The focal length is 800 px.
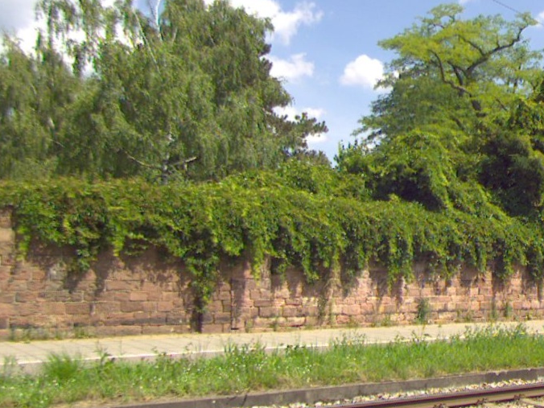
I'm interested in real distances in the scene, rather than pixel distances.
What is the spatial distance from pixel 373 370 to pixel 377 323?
688 cm

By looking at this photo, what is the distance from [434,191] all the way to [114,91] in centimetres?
1519

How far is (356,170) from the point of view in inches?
739

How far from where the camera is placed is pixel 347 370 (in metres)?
9.58

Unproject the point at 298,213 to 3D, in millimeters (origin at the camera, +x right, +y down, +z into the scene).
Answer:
(546, 179, 15600)

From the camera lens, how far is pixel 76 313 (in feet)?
45.8

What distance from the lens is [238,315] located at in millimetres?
15078

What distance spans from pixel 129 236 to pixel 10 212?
1755mm

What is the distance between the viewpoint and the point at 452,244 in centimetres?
1764

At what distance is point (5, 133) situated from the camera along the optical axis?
143 feet

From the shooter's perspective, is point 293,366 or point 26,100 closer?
point 293,366

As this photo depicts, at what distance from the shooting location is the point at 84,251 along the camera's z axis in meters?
13.9

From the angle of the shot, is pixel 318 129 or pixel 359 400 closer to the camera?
pixel 359 400

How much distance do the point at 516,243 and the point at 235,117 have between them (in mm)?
13830

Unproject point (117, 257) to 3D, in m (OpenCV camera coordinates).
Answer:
(-2.50, 0.89, 14.27)

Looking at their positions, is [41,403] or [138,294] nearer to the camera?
[41,403]

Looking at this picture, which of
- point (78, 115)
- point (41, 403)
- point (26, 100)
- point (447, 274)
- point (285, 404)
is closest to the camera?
point (41, 403)

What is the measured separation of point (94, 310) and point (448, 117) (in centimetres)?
2594

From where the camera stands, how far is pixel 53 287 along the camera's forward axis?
1380cm

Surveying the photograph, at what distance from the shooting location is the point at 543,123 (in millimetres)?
20431

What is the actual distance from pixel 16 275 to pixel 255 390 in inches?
237

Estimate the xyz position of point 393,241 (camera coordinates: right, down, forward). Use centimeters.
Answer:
(252, 75, 1668)

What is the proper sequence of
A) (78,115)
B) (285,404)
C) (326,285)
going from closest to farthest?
1. (285,404)
2. (326,285)
3. (78,115)
